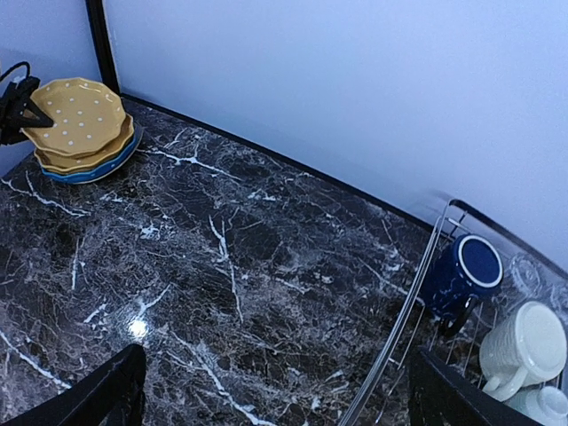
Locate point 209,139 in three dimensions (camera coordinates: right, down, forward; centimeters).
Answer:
(-12.6, -14.0, 55.9)

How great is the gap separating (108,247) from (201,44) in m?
0.381

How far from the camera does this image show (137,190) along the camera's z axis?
0.469 meters

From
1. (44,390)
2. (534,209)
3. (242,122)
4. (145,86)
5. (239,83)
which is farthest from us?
(145,86)

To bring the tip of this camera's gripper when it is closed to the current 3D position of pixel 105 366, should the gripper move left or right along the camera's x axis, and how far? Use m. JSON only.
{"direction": "left", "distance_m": 0.051}

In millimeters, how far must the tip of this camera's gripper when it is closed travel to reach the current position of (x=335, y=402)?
271

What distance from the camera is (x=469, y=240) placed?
12.50 inches

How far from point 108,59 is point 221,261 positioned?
606 mm

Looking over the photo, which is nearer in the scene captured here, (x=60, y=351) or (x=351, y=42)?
(x=60, y=351)

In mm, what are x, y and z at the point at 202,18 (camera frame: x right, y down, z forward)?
(-125, -337, 441)

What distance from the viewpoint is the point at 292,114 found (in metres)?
0.499

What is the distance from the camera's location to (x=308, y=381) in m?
0.313

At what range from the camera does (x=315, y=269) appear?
40.8 centimetres

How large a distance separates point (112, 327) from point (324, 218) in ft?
1.116

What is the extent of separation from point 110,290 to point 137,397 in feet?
1.073

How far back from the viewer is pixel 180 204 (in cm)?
45.8

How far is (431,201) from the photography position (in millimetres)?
465

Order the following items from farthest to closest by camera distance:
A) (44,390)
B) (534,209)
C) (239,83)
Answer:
(239,83) → (534,209) → (44,390)

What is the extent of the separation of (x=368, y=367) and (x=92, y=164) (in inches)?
19.40

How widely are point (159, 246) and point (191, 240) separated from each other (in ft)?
0.154

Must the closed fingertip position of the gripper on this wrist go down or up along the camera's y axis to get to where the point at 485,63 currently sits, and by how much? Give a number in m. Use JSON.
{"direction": "up", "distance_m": 0.238}

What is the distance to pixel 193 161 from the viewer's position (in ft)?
1.704

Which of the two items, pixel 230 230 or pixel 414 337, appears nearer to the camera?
pixel 414 337

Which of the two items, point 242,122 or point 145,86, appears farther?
point 145,86

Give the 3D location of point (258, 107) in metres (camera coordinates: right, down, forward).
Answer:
(-0.030, -0.189, 0.522)

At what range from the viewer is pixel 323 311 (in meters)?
0.370

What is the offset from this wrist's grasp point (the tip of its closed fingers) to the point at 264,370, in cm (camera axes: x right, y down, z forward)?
(-1.2, 12.8, 22.4)
